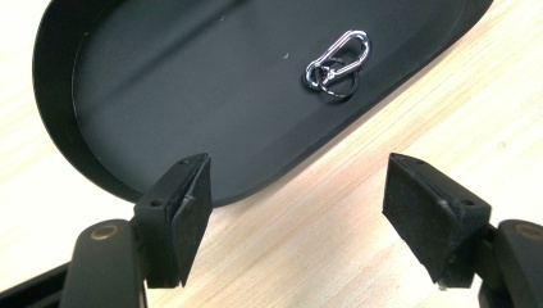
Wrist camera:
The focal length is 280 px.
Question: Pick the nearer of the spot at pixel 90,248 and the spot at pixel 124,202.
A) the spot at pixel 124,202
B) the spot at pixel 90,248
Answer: B

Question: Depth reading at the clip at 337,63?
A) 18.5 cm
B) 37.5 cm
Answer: A

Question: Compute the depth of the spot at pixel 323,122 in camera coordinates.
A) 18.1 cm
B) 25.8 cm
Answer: A

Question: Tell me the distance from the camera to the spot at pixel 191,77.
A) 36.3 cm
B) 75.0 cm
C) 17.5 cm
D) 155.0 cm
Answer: C

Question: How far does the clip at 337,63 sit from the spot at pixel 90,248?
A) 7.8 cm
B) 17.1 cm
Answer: B

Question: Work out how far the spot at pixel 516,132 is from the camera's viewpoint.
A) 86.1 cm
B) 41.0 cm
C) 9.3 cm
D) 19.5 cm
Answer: D

